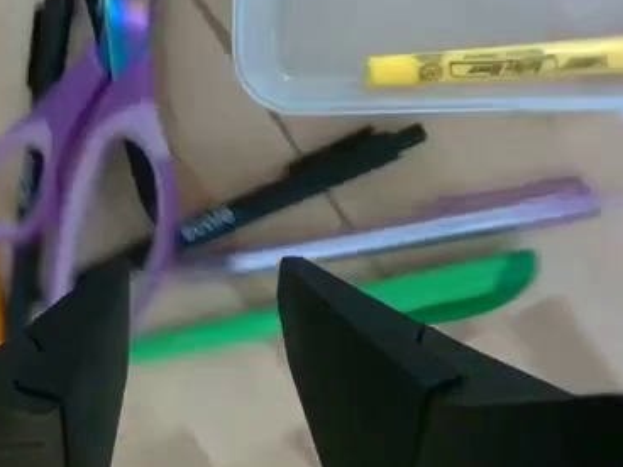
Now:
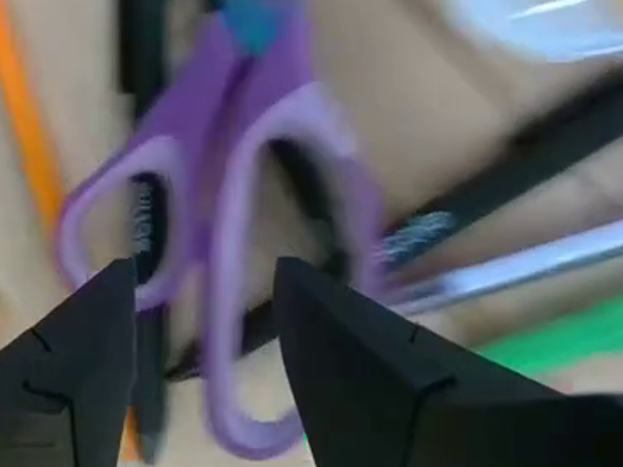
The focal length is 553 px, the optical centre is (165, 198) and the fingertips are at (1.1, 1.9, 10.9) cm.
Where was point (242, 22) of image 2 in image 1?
[108, 55]
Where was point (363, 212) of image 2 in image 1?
[171, 199]
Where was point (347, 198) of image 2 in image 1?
[162, 188]
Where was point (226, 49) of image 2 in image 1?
[96, 69]
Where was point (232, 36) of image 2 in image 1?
[99, 63]
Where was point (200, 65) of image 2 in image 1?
[76, 77]
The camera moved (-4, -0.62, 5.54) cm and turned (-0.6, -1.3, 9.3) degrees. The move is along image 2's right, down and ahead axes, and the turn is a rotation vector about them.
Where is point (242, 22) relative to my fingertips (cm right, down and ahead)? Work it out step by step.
In image 1: (108, 55)
Lens distortion: small
With the camera's turn undone = (108, 55) rotated by (0.6, 1.3, -9.3) degrees = (98, 59)
Disparity in x = 98 - 242 = -144 px
Pixels from centre = 98 - 165 = -67 px
Depth = (focal length × move right - pixels from centre × move ahead) / disparity = (553 × (-4) - (-67) × 5.54) / (-144) = (-2212 - (-371.18)) / (-144) = -1840.82 / (-144) = 12.8 cm
Right of the camera = (x - centre x) × depth / focal length = (242 - 165) × 12.8 / 553 = 1.8 cm
Down from the camera = (y - centre y) × depth / focal length = (22 - 198) × 12.8 / 553 = -4.1 cm
Offset = (right, down, depth) - fingertips = (1.8, -4.1, 12.8) - (1.1, 1.9, 10.9) = (0.7, -6.0, 1.9) cm
Between the fingers? no
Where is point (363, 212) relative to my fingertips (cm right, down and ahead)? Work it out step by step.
In image 1: (171, 199)
Lens distortion: small
With the camera's turn undone = (171, 199) rotated by (0.6, 1.3, -9.3) degrees = (183, 191)
Disparity in x = 183 - 363 = -180 px
Pixels from centre = 183 - 165 = 18 px
Depth = (focal length × move right - pixels from centre × move ahead) / disparity = (553 × (-4) - 18 × 5.54) / (-180) = (-2212 - 99.72) / (-180) = -2311.72 / (-180) = 12.8 cm
Right of the camera = (x - centre x) × depth / focal length = (363 - 165) × 12.8 / 553 = 4.6 cm
Down from the camera = (y - centre y) × depth / focal length = (212 - 198) × 12.8 / 553 = 0.3 cm
Offset = (right, down, depth) - fingertips = (4.6, 0.3, 12.8) - (1.1, 1.9, 10.9) = (3.5, -1.6, 1.9) cm
Between the fingers? no
